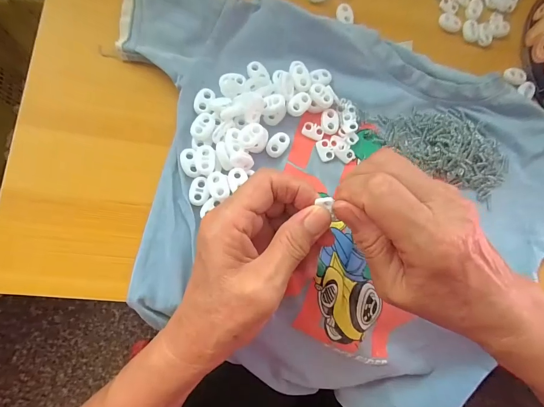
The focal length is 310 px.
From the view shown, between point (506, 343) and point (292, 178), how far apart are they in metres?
0.156

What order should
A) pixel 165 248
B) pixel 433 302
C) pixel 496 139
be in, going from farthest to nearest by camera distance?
pixel 496 139
pixel 165 248
pixel 433 302

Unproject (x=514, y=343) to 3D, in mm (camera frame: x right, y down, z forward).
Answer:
(139, 81, 177)

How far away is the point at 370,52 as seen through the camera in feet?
0.881

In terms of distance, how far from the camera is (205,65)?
0.833 ft

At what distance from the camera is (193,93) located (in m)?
0.247

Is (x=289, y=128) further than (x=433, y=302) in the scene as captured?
Yes

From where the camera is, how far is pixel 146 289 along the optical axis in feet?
0.733

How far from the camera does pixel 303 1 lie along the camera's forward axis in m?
0.285

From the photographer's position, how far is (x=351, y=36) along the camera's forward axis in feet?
0.870

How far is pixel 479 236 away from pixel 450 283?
1.16 inches

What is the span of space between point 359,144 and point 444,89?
9.2 cm

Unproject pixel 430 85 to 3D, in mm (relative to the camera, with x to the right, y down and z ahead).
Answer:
(142, -106, 277)

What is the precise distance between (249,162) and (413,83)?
0.166 metres

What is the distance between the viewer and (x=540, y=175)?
29.2 centimetres

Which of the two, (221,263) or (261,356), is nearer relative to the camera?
(221,263)

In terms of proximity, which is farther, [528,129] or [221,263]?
[528,129]

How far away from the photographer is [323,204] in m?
0.191

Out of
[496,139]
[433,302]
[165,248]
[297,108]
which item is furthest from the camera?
[496,139]

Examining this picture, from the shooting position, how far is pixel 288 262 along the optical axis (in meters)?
0.179

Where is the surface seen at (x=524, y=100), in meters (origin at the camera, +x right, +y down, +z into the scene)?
(0.234, -0.096, 0.286)

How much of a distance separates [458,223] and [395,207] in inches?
1.29

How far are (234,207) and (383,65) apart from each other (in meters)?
0.193
